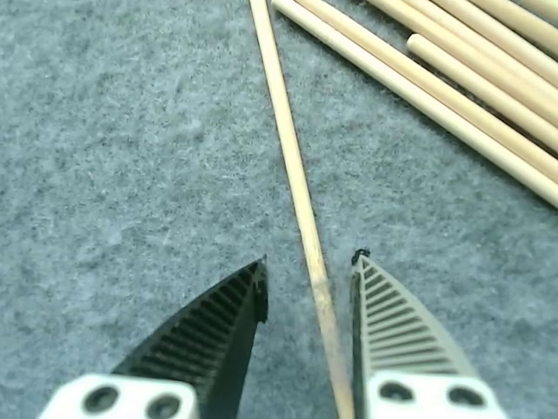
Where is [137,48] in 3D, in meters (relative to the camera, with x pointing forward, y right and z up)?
(0.152, -0.055, 0.062)

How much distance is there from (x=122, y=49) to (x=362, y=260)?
0.395 ft

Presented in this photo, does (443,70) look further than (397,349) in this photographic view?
Yes

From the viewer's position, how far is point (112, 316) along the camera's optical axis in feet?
0.473

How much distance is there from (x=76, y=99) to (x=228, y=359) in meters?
0.120

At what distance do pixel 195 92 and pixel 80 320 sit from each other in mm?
95

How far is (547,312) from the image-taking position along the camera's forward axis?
0.123 meters

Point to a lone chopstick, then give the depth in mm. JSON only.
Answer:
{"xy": [292, 157], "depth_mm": 139}

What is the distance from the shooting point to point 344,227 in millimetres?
135

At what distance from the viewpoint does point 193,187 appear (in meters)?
0.144

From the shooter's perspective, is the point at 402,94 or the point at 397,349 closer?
the point at 397,349

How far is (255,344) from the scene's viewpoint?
5.35 inches

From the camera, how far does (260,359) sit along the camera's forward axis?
0.444 feet

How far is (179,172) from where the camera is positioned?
145 mm

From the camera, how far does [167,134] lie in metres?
0.147

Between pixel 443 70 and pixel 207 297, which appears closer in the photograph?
pixel 207 297

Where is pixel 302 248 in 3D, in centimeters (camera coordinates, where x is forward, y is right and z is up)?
(13.7, 0.8, -1.3)

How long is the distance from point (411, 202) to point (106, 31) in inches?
5.21
